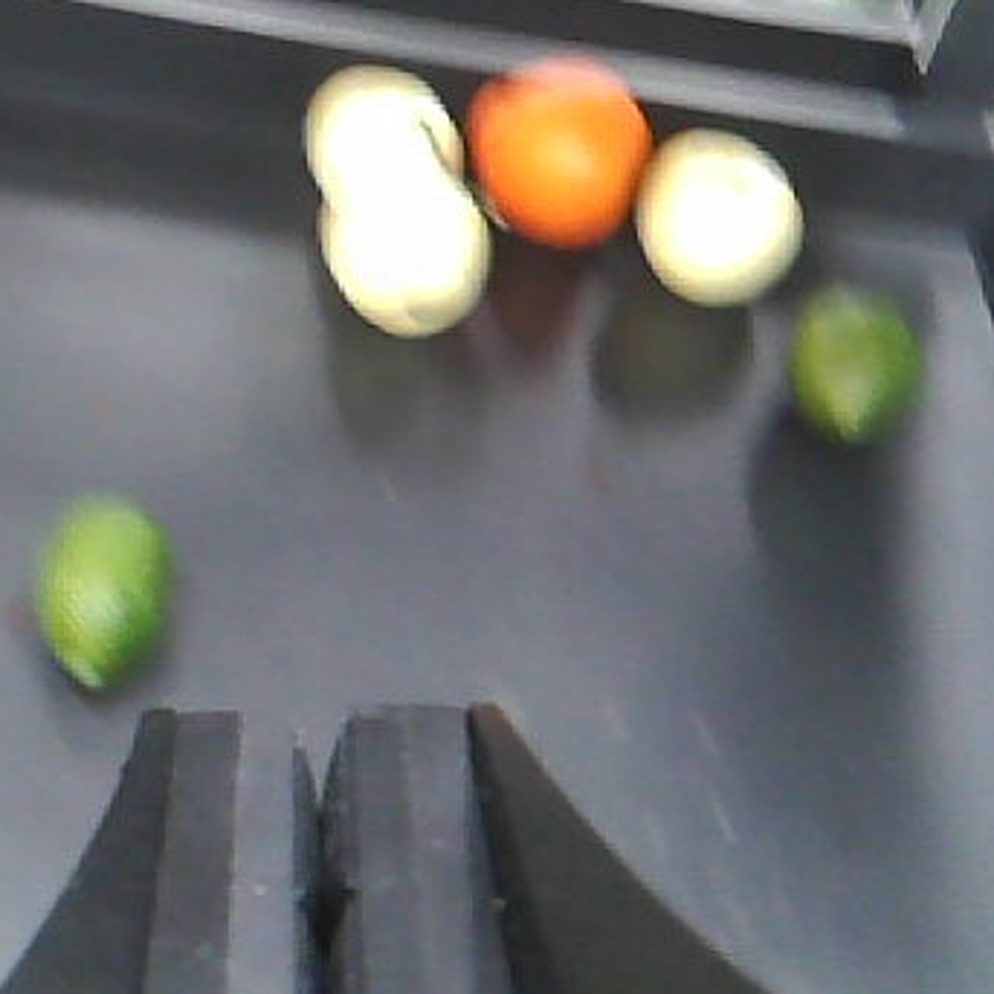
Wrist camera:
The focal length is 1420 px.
Which side of the frame should the arm head for if it wants to touch the pale round fruit located at <717, 204>: right or left?
right

If the image were flipped vertically, which would be further left, the orange located at <557, 128> or the small smooth green fruit located at <105, 572>?
the small smooth green fruit

If I want to set a napkin beside the pale round fruit located at <717, 204> on the side away from the small smooth green fruit located at <105, 572>, which side of the pale round fruit located at <717, 204> is that in the image, left or right?
right

